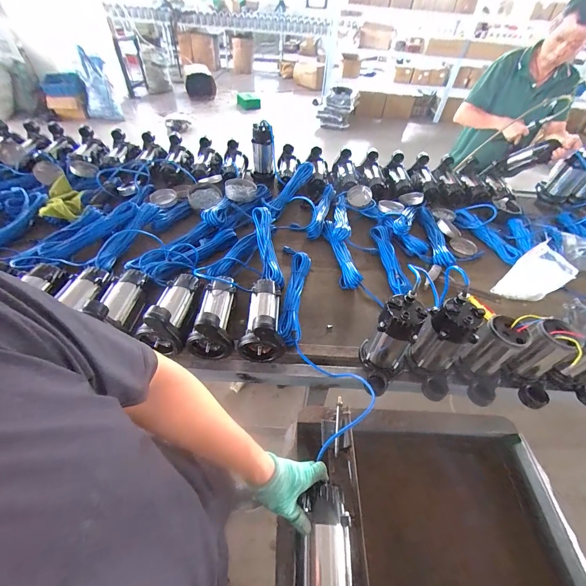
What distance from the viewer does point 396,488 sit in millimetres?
781

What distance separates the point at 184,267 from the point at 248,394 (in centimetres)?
82.3

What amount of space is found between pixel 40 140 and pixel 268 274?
157.3cm

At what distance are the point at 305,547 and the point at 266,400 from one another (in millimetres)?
1029

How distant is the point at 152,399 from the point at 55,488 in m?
0.219

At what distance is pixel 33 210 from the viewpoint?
46.20 inches

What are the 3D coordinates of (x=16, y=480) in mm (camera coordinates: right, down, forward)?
(-163, 110, 167)

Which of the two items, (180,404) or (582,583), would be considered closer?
(180,404)

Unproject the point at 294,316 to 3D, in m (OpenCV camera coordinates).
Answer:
(0.003, 0.069, 0.843)

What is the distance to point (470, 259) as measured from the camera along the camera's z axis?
3.713 feet

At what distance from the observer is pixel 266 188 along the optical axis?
1.316m

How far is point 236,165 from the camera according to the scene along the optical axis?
1.457 metres

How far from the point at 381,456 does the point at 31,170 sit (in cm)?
193.8

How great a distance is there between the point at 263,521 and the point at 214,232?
1213 millimetres

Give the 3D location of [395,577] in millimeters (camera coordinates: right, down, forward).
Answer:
(243, 678, 674)

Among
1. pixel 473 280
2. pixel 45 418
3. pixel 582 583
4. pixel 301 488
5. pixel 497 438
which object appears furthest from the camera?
pixel 473 280

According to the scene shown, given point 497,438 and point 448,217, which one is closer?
point 497,438

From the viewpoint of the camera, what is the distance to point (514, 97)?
1.436 metres

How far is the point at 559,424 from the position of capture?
1321 millimetres

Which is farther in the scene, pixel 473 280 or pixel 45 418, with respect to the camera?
pixel 473 280

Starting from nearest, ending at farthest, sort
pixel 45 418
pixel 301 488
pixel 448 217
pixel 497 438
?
1. pixel 45 418
2. pixel 301 488
3. pixel 497 438
4. pixel 448 217

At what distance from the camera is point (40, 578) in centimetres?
16.1

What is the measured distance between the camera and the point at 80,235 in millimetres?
1069
